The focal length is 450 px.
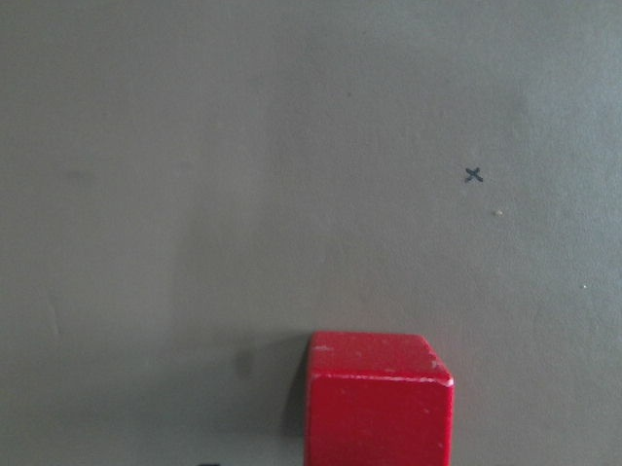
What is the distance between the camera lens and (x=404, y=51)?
0.193m

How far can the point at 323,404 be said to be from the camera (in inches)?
5.97

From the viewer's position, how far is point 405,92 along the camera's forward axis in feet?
0.638

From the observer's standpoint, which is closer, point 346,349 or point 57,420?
point 346,349

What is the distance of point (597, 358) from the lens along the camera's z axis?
199mm

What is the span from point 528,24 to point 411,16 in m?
0.050

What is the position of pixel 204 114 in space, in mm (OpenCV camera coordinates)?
(-47, -52, 198)

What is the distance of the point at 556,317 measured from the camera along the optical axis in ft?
0.650

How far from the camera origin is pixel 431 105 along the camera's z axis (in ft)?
0.637

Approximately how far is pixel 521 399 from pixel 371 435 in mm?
89

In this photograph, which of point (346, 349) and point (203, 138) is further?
point (203, 138)

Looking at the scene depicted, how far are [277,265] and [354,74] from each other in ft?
0.295

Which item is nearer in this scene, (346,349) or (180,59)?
(346,349)

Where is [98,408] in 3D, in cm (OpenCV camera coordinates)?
(-9.8, 8.1, 20.8)

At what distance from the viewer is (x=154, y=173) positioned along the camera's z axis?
201 millimetres

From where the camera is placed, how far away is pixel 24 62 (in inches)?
7.90

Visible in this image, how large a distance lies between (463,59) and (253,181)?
10.5cm

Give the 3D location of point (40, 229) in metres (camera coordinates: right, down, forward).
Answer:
(-0.123, -0.002, 0.205)

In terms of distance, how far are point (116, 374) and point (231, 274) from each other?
0.071 m

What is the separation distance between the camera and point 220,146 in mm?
199
